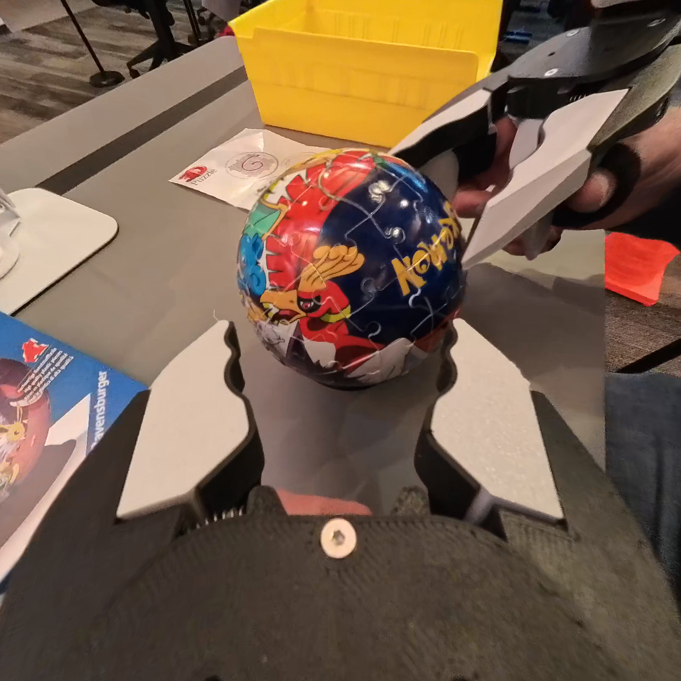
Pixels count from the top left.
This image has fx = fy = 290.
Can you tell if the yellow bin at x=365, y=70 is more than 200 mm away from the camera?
yes
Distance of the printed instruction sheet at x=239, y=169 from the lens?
It's about 356 mm away.
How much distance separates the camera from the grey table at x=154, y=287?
About 262 mm from the camera.
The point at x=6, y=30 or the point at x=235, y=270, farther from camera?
The point at x=6, y=30 is further.
